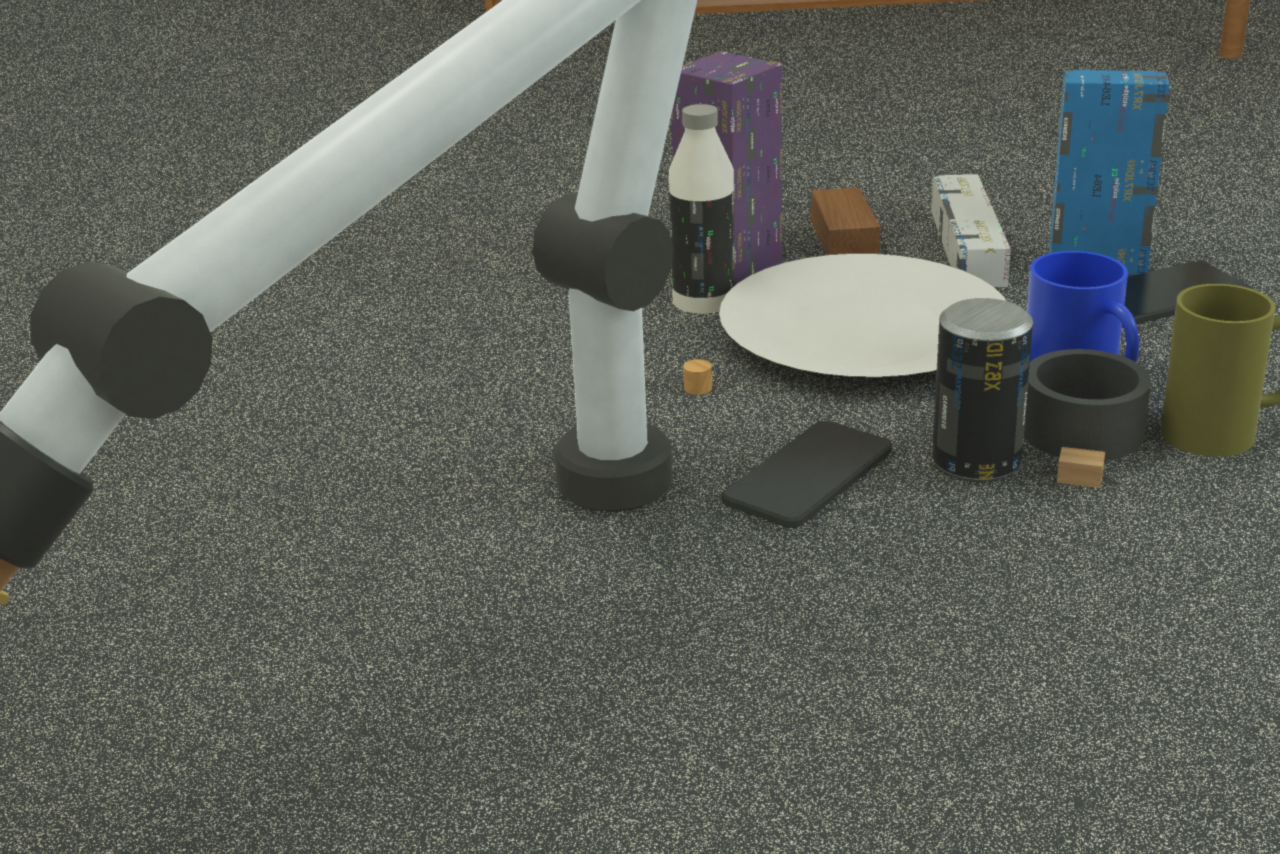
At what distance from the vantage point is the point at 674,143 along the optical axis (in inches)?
60.79

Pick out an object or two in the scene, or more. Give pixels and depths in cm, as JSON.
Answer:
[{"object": "box", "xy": [1109, 164], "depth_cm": 151.3}, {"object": "phone", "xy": [807, 473], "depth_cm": 125.7}]

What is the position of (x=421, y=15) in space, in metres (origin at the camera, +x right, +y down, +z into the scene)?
(-0.315, -0.593, 2.453)

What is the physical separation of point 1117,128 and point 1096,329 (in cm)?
25.1

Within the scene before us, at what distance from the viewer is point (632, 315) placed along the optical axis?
1186 millimetres

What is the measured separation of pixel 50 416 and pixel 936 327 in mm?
825

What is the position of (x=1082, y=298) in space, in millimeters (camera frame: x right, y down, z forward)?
(344, -100, 1326)

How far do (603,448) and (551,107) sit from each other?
929 mm

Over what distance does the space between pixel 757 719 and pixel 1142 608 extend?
0.904 ft

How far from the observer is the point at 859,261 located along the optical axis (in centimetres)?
156.9

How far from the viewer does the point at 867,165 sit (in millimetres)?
1844

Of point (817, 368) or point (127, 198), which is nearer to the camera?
point (817, 368)

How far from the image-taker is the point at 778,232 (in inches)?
62.64

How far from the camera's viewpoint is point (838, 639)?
3.572 feet

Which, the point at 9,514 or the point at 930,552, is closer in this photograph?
the point at 9,514

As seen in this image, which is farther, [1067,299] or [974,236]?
[974,236]

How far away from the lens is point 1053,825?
93.1cm

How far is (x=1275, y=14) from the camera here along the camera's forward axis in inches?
90.33
